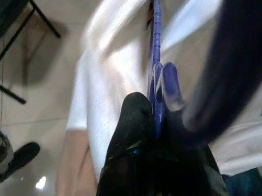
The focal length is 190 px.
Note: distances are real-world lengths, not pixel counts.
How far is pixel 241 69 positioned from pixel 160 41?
6.4 centimetres

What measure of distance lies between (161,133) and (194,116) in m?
0.015

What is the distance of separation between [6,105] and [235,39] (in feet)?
3.156

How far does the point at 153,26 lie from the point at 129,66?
3.4 cm

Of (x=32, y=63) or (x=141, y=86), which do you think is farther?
(x=32, y=63)

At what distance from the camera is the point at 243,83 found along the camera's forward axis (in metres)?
0.079

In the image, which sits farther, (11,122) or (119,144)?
(11,122)

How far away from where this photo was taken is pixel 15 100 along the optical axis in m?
0.856

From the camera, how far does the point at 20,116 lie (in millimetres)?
835

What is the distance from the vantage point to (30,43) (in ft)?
3.215

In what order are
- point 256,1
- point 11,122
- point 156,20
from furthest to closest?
point 11,122 → point 156,20 → point 256,1

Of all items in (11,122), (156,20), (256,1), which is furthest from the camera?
(11,122)

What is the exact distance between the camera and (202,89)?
88mm

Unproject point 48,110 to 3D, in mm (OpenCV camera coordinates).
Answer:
(-365, 56, 869)

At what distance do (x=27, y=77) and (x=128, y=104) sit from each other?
964mm

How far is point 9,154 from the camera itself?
1.823 ft

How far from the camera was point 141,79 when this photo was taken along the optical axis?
142 millimetres

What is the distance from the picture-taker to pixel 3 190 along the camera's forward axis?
0.723m

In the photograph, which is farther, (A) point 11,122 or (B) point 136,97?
(A) point 11,122

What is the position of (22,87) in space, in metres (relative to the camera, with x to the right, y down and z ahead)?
(-0.492, -0.049, 0.886)

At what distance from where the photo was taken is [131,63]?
0.472 feet

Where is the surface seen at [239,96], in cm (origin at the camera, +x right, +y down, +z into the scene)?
(4.5, -0.1, 7.8)
